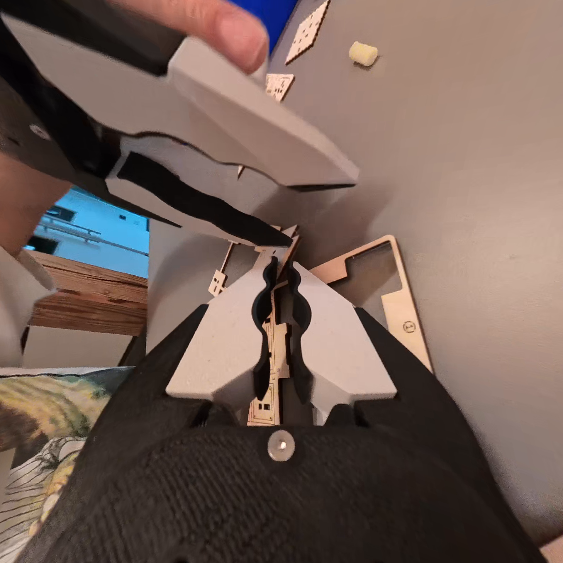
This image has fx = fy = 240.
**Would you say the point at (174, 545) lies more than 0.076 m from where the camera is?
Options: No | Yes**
No

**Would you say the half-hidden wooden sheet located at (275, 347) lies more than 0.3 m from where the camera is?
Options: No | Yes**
No

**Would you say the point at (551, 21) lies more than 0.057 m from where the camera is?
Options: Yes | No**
Yes

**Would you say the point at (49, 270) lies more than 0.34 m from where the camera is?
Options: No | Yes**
Yes

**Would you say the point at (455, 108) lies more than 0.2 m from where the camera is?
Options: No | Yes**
No

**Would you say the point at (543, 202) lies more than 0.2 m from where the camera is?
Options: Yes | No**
No

